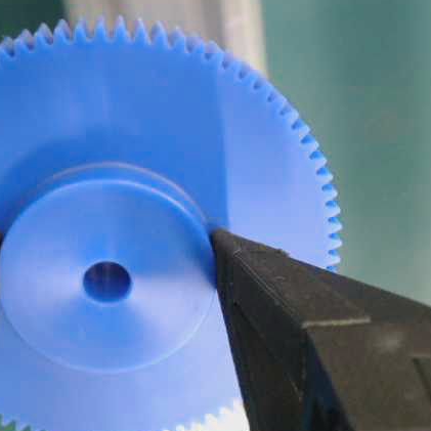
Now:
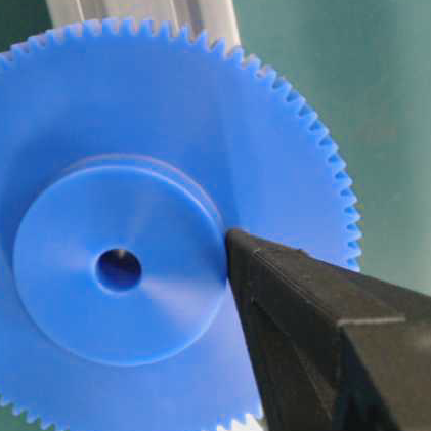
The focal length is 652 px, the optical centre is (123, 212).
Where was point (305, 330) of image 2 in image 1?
on the gripper
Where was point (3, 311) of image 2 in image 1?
out of view
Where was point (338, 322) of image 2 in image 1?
on the gripper
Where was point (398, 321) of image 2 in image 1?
on the gripper
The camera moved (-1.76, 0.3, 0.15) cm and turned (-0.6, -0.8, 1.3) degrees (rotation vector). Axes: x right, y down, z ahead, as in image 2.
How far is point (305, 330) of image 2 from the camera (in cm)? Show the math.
Same point in image 1: it moves with the camera, so can't triangulate
Depth ≈ 10.6 cm
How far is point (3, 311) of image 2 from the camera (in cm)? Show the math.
Same point in image 1: out of view, so can't triangulate
Depth ≈ 16.3 cm
